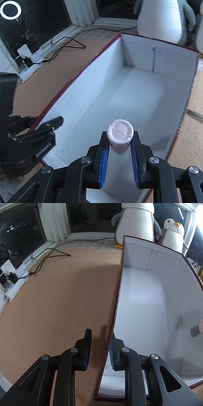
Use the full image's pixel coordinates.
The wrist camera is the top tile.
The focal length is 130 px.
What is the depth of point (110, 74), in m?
0.316
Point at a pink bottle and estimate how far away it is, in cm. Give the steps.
Position in the image: (120, 134)
Endpoints: (107, 132), (131, 140)
Apparent span = sqrt((131 - 107)^2 + (140 - 132)^2) = 25 px
Actual span: about 2.1 cm
Distance from the camera = focal length * actual span / apparent span = 130 * 2.1 / 25 = 10.9 cm
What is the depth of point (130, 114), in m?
0.271
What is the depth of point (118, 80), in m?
0.329
